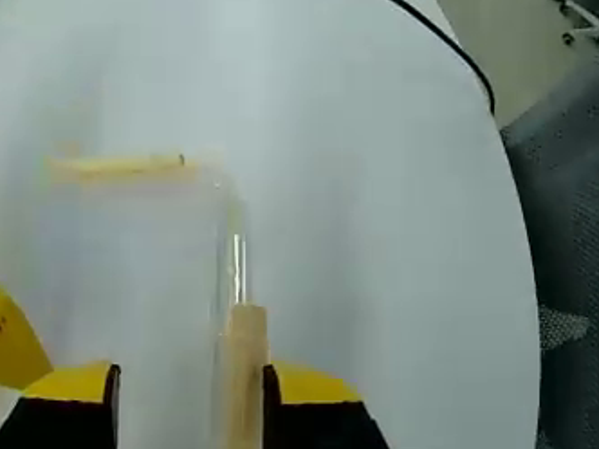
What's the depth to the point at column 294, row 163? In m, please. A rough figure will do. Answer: about 0.23 metres
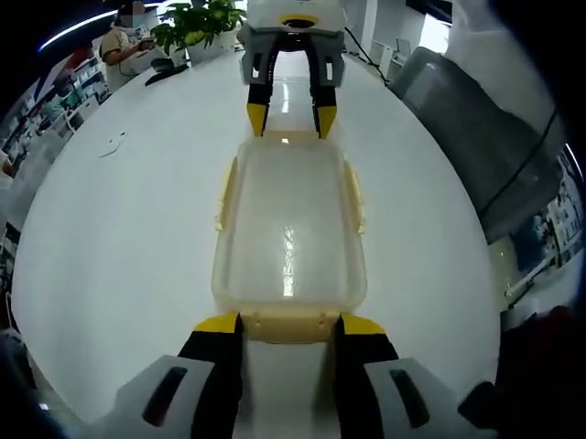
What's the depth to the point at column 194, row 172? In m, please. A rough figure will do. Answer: about 0.18 metres
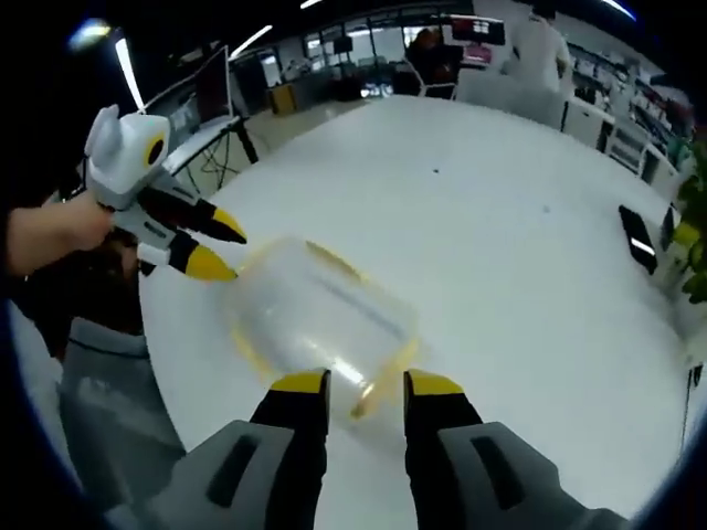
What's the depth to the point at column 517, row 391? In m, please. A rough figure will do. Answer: about 0.16 metres
